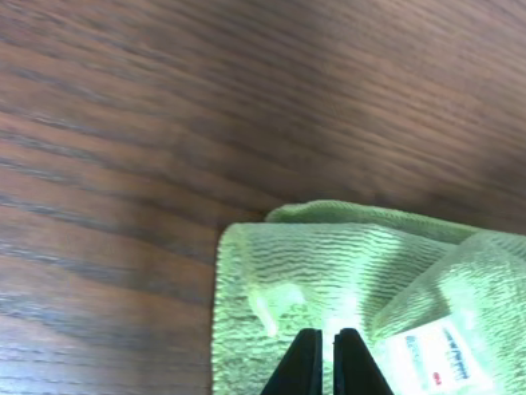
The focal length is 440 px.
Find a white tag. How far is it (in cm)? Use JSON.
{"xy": [426, 360], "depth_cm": 15.5}
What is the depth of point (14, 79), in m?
0.140
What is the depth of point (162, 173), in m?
0.158
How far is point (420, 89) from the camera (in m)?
0.213
